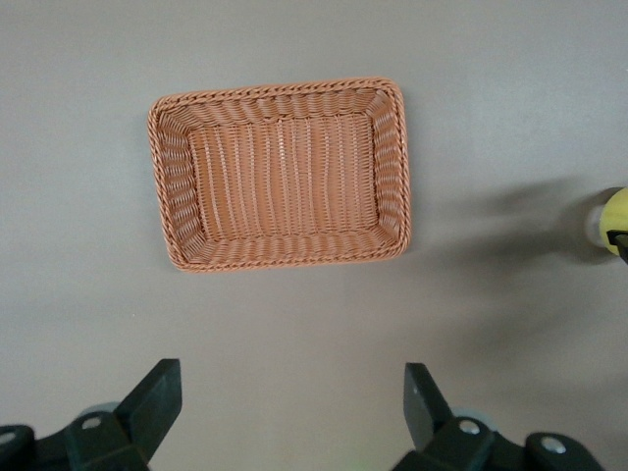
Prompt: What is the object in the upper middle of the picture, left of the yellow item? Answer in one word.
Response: Basket

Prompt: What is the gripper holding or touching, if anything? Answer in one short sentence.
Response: The gripper is not holding or touching anything.

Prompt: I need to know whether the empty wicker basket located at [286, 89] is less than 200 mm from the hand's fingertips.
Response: no

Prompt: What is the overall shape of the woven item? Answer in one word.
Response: Rectangular

